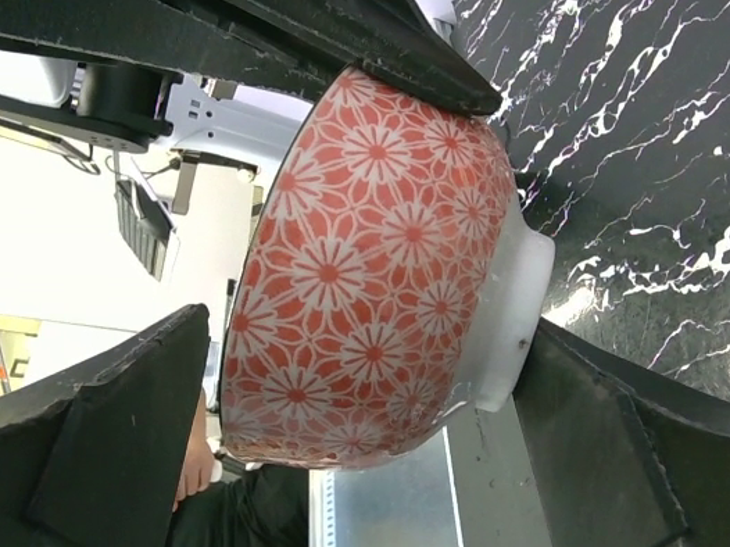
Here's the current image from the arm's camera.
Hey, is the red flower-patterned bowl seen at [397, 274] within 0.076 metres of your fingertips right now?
yes
